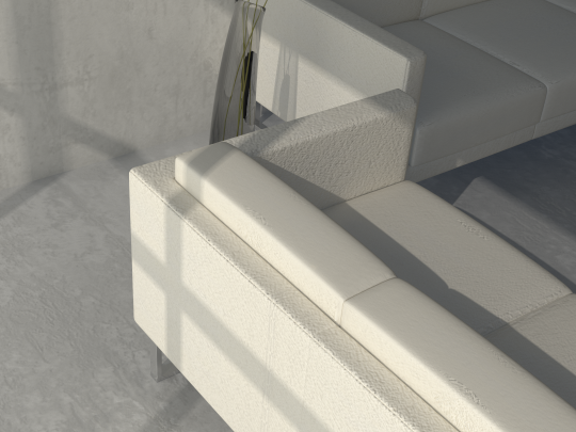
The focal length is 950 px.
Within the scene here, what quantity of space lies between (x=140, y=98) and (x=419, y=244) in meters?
1.31

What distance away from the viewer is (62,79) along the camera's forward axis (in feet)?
9.74

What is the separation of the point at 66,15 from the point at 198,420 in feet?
4.38

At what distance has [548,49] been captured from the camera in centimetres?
330

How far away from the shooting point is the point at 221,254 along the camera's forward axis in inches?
72.5

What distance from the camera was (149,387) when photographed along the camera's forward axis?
2.34 meters

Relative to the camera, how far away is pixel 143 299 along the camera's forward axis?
2.22m

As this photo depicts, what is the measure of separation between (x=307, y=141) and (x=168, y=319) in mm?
532

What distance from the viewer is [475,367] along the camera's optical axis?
152cm

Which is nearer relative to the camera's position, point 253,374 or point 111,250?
point 253,374

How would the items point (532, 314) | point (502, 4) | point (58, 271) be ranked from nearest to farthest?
point (532, 314)
point (58, 271)
point (502, 4)

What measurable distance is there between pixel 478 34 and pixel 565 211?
701 millimetres

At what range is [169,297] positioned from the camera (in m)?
2.09

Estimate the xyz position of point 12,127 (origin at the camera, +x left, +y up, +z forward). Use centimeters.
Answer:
(86, 27, 294)

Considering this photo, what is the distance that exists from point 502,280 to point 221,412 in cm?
71

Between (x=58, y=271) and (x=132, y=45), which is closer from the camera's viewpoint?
(x=58, y=271)

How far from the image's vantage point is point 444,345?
1.56 meters

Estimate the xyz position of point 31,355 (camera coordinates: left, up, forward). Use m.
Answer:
(0.66, -0.36, 2.40)

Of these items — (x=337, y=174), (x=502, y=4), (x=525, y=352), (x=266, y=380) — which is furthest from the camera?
(x=502, y=4)

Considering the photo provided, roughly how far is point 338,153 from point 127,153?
45.4 inches

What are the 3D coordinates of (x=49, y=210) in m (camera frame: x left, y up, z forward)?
(0.75, 0.02, 2.95)

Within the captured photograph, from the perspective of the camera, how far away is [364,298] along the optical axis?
166cm

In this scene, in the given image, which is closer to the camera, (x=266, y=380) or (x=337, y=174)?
(x=266, y=380)
